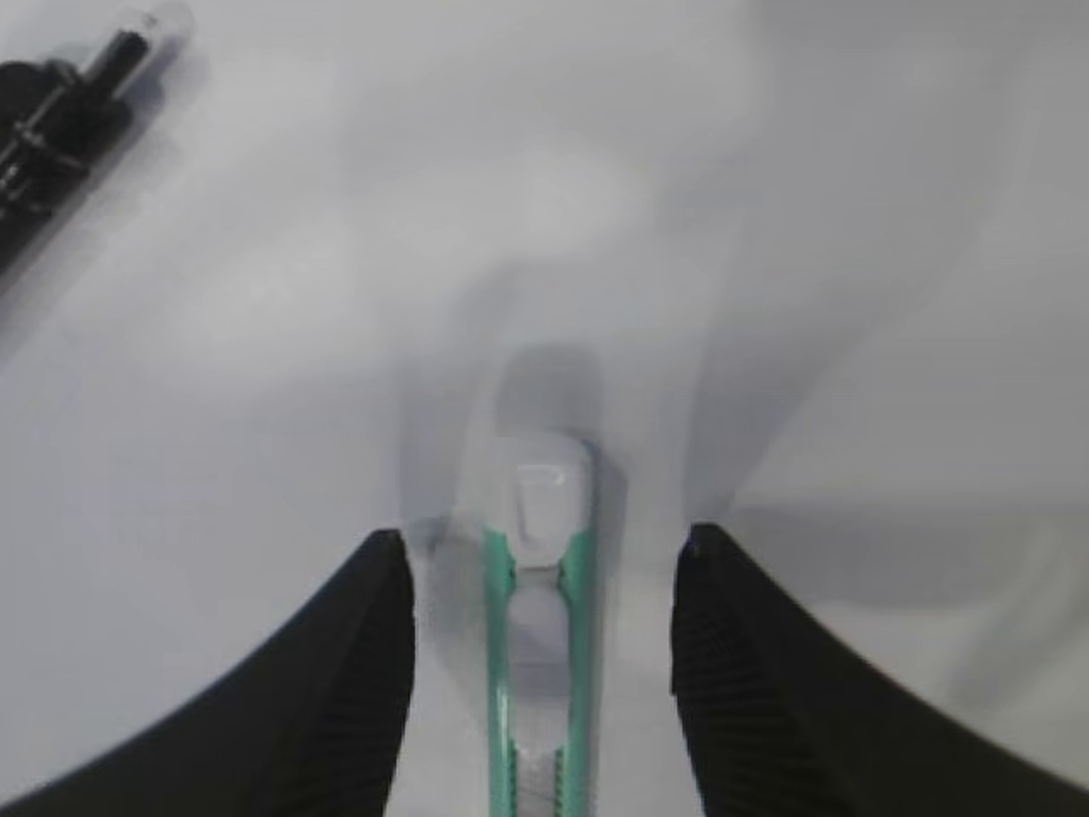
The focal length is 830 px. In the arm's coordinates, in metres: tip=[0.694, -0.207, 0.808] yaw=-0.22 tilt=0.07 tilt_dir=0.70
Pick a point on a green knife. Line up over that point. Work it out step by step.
Green knife: pixel (543, 613)
Going straight down, the gripper lands at: (539, 551)
Gap right in the picture ~ 0.001 m
Gap up in the picture ~ -0.007 m
Picture right, in the arm's axes = (cos(yaw), sin(yaw)) = (cos(-0.22), sin(-0.22)) = (0.976, -0.218)
Picture up, in the arm's axes = (-sin(yaw), cos(yaw)) = (0.218, 0.976)
Move = gap right * picture right + gap up * picture up = 0.001 * (0.976, -0.218) + (-0.007) * (0.218, 0.976) = (-0.001, -0.007) m
Goal = tip + move = (0.694, -0.207) + (-0.001, -0.007) = (0.693, -0.214) m
Length of the move = sqrt((-0.001)**2 + (-0.007)**2) = 0.007 m
Already lined up (within 0.02 m)? 0.007 < 0.02, so yes
